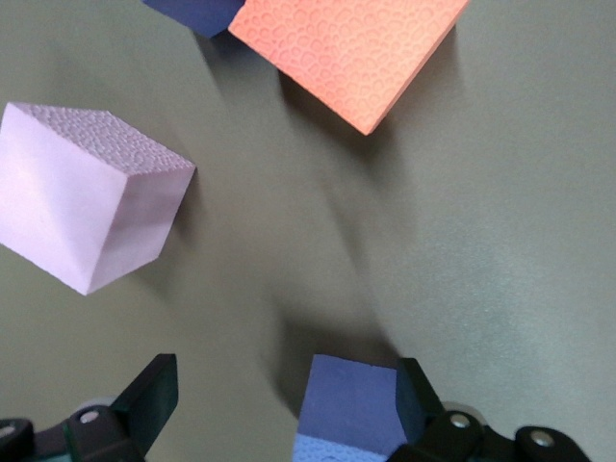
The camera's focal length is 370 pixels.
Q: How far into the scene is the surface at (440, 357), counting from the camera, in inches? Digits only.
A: 8.4
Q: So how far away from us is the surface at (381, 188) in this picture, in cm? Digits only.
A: 19.2
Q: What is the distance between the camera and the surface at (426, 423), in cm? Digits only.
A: 11.3
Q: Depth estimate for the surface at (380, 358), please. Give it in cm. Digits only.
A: 22.0
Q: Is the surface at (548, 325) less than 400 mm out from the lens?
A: Yes.
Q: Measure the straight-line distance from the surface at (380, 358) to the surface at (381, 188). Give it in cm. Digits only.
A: 10.1
